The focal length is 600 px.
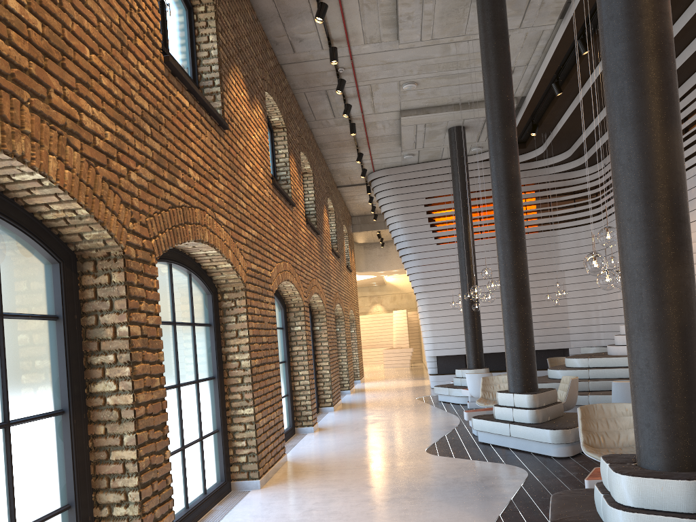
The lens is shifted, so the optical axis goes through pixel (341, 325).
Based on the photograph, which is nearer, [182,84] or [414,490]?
[182,84]

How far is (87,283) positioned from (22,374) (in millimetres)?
752

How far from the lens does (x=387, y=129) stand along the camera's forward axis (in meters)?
13.3

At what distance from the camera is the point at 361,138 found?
13.8 m

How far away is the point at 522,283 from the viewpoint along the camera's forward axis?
301 inches

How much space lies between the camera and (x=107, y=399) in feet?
12.3

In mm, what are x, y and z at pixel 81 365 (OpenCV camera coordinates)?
(-1627, 247, 3753)

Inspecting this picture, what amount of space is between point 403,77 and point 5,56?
8.96 metres

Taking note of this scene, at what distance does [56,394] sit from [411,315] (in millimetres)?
32078

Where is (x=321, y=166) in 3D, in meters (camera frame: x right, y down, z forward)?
(-0.46, -3.85, 14.50)

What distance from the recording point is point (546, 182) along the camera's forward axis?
15.6 m

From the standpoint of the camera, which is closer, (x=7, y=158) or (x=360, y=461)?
(x=7, y=158)

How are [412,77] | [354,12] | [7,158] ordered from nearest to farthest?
[7,158], [354,12], [412,77]

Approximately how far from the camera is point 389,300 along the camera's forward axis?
37.2 metres

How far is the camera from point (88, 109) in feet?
11.3

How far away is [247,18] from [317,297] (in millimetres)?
5869

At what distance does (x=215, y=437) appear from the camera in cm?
636

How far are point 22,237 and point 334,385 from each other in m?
10.6

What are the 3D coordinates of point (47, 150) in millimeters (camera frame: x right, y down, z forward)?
(-1476, -883, 3017)

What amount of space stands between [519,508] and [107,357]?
3597mm

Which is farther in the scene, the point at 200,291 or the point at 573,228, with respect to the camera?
the point at 573,228

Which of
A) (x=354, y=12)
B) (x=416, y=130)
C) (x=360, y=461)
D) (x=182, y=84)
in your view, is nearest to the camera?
(x=182, y=84)

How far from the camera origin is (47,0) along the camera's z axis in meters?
3.12
